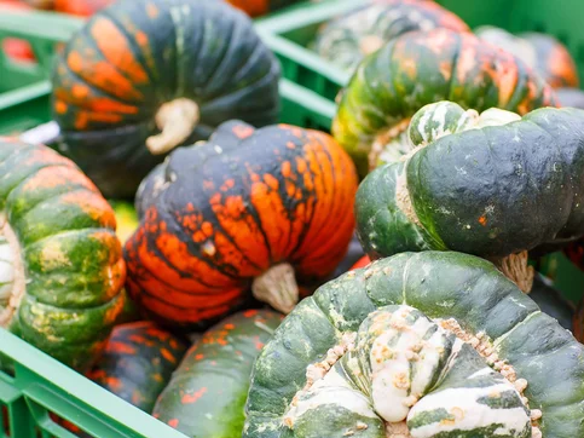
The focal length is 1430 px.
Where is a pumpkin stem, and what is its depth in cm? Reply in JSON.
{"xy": [173, 125], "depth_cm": 109.0}
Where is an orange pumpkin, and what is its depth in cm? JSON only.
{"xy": [240, 223], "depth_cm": 95.2}
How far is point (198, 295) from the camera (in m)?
0.994
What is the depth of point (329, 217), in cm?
99.8
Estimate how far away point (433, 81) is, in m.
0.977
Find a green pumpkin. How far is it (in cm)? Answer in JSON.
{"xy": [489, 184], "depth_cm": 82.0}
